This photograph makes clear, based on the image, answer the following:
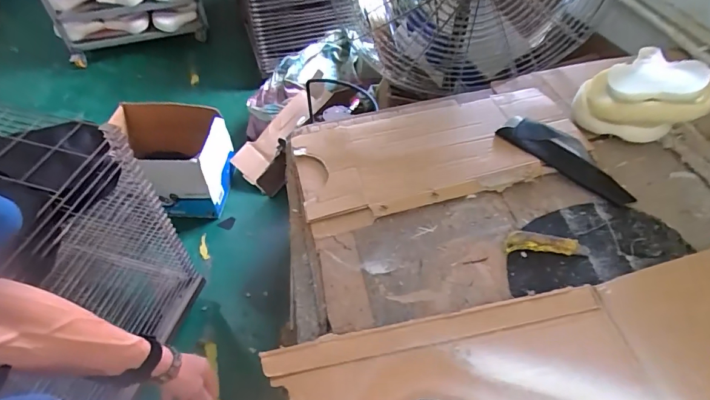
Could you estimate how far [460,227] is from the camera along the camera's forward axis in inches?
31.34

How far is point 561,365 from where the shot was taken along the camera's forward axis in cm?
63.6

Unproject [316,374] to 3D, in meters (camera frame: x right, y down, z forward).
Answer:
(-0.059, 0.269, 0.647)

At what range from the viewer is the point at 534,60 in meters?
1.107

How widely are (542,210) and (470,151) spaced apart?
0.190 meters

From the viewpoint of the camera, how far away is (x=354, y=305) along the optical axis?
72.0cm

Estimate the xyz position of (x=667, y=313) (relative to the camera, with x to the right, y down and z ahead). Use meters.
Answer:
(0.492, 0.179, 0.660)

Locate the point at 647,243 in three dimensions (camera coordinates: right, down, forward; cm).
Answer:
(53.2, 7.9, 76.3)

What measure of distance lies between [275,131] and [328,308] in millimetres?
1406

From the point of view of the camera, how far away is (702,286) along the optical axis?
663 mm

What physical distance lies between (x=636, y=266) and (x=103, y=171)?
1121 mm

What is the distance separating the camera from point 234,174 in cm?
199.9

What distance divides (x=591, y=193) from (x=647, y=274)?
0.190m

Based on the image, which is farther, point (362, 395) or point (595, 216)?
point (595, 216)

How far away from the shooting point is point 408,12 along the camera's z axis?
3.472 feet

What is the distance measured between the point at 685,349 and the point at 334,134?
0.735m

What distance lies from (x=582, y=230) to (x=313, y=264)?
506mm

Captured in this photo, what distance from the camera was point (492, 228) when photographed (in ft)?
2.607

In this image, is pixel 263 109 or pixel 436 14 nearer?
pixel 436 14

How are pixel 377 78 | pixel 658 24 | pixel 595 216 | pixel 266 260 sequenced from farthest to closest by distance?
pixel 377 78 → pixel 266 260 → pixel 658 24 → pixel 595 216

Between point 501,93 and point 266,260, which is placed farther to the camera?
point 266,260

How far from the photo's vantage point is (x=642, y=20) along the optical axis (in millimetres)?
1393

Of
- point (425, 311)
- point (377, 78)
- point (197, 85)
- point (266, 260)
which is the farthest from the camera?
point (197, 85)
